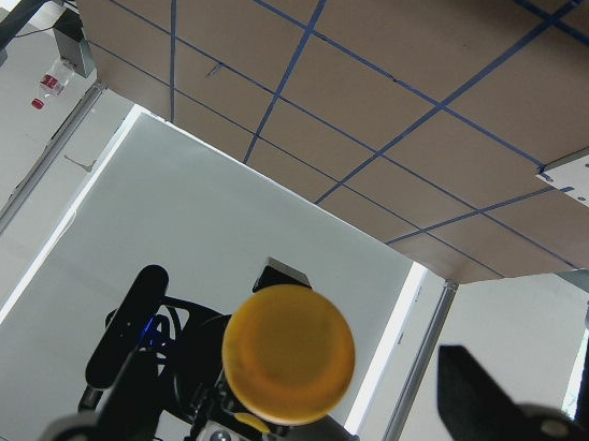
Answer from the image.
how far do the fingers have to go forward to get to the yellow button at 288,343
It's 2.4 cm.
